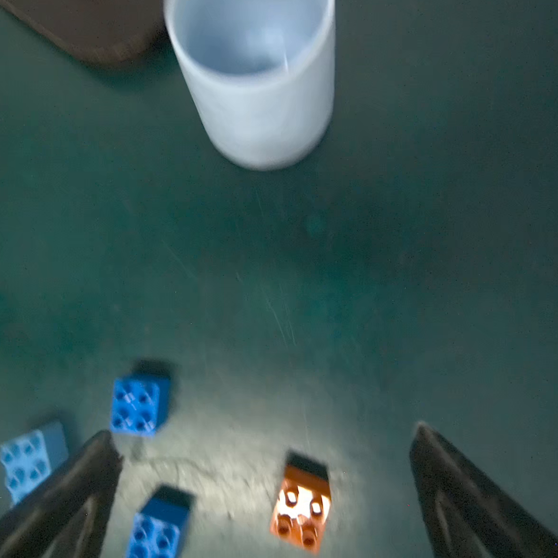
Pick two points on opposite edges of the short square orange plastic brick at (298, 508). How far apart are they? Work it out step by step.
Physical size: about 3.3 cm
Edges: (276, 502), (327, 516)
Apparent size = sqrt((327 - 276)^2 + (516 - 502)^2) = 53 px
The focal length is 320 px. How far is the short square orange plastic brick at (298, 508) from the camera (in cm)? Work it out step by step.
Depth = focal length * physical size / apparent size = 320 * 3.3 / 53 = 19.9 cm
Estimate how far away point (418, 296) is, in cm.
23.1
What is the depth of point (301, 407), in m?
0.230
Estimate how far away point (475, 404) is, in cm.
21.8
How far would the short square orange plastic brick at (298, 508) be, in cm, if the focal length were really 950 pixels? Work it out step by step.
Depth = focal length * physical size / apparent size = 950 * 3.3 / 53 = 59.2 cm
